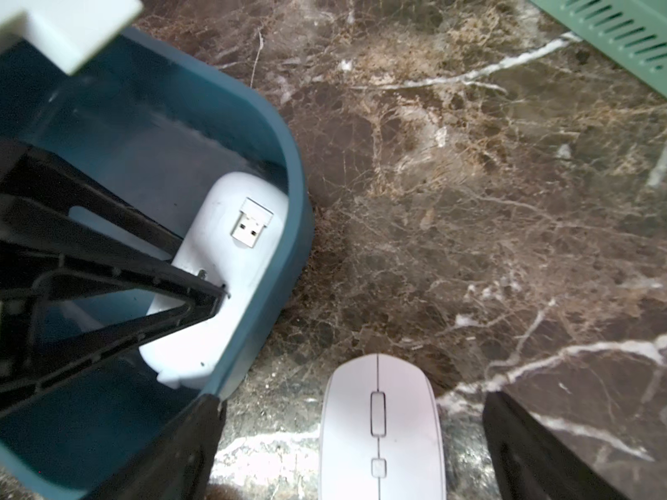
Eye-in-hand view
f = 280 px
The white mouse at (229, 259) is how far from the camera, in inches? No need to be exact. 6
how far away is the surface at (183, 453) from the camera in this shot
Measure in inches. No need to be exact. 3
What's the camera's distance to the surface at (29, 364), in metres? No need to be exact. 0.10
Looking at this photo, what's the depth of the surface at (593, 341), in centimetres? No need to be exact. 14
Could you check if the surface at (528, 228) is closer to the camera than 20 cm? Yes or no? yes
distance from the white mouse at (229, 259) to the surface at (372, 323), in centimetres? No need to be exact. 8
